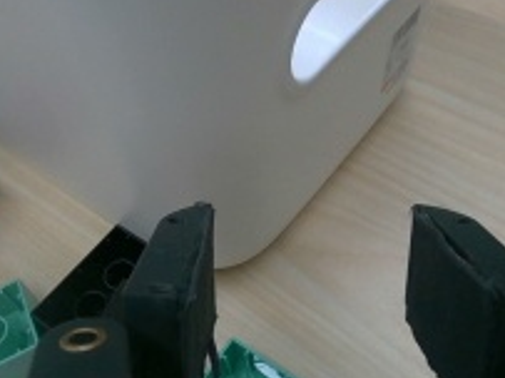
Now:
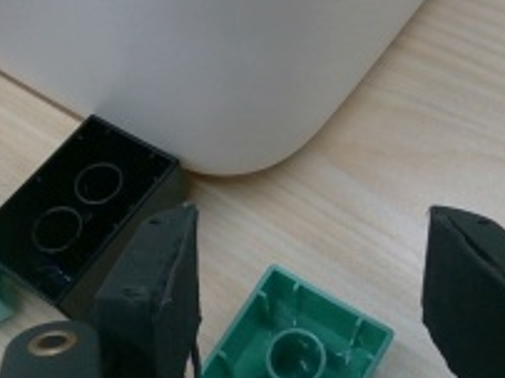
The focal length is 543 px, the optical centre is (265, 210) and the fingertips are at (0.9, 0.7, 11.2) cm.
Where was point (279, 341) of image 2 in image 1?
out of view
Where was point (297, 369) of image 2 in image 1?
out of view
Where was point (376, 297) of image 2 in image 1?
[308, 359]
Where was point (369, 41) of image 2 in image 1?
[322, 156]
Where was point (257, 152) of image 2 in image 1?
[236, 246]
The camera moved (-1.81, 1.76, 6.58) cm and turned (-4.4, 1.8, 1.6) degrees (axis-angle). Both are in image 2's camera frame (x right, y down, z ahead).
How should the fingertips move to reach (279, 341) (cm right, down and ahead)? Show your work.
Same point in image 1: out of view, so can't triangulate
Depth ≈ 11.8 cm
Right of the camera = (x − centre x) × depth / focal length = (279 − 265) × 11.8 / 543 = 0.3 cm
Down from the camera = (y − centre y) × depth / focal length = (341 − 210) × 11.8 / 543 = 2.8 cm
Offset = (right, down, depth) − fingertips = (0.3, 2.8, 11.8) − (0.9, 0.7, 11.2) = (-0.6, 2.1, 0.6) cm
Would the fingertips close on that exact spot? no
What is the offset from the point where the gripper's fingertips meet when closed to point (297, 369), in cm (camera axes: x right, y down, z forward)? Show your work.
Same point in image 1: out of view, so can't triangulate
Depth ≈ 12.5 cm
Right of the camera = (x − centre x) × depth / focal length = (297 − 265) × 12.5 / 543 = 0.7 cm
Down from the camera = (y − centre y) × depth / focal length = (369 − 210) × 12.5 / 543 = 3.7 cm
Offset = (right, down, depth) − fingertips = (0.7, 3.7, 12.5) − (0.9, 0.7, 11.2) = (-0.2, 3.0, 1.3) cm
Would the fingertips close on that exact spot? no
